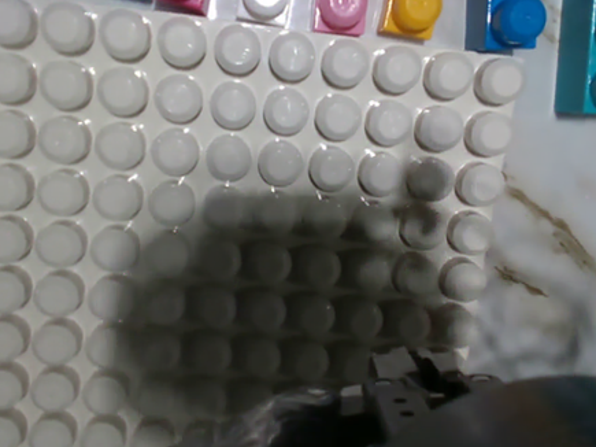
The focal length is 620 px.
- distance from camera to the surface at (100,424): 15.6 in
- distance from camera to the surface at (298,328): 15.7 in
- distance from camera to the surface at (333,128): 14.7 in
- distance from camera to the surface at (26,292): 15.0 in
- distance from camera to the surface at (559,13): 15.9 in
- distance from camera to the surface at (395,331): 16.0 in
